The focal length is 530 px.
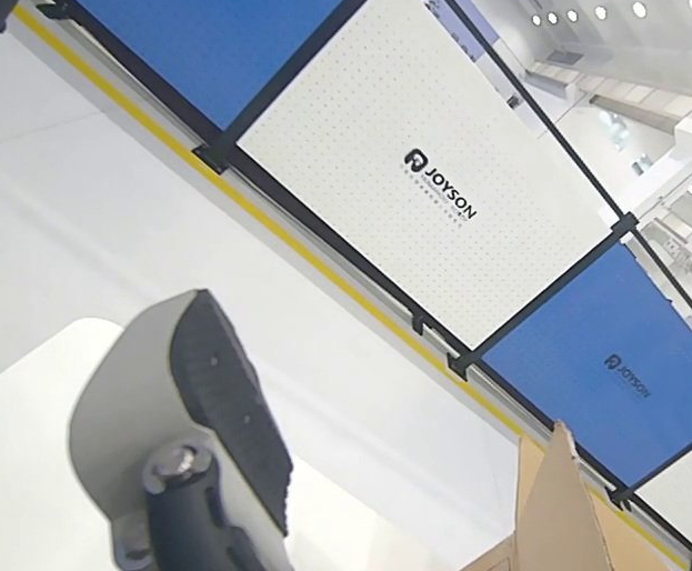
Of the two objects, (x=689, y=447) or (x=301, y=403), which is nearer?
(x=301, y=403)

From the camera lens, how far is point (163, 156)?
2154mm

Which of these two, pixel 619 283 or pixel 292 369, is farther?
pixel 619 283

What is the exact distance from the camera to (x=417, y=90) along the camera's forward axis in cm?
214.9

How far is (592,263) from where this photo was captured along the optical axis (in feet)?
7.845

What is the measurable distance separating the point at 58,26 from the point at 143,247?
1.143 metres

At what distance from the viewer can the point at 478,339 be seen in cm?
264.0

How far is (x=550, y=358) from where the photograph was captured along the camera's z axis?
2644 mm

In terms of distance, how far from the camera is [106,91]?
7.147ft

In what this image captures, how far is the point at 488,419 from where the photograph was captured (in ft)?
8.304

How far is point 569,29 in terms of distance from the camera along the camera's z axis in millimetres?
10182

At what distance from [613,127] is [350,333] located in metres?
9.211

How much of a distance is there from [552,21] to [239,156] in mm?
10294

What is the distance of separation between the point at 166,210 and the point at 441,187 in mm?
1076

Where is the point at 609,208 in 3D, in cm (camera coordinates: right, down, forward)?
(119.7, -36.7, 226.9)

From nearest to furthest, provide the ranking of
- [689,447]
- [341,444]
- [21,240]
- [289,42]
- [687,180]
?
[21,240] → [341,444] → [289,42] → [689,447] → [687,180]

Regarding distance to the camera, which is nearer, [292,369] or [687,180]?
[292,369]

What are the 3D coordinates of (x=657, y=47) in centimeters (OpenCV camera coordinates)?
(631.0, -504.1, 993.2)

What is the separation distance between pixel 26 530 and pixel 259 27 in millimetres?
2085

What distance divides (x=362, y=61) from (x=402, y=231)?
0.718 metres

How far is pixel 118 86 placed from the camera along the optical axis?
2.279 meters

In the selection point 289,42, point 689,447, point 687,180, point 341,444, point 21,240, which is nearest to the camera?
point 21,240

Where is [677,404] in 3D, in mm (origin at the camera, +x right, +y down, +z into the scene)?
(1856, 685, 2665)
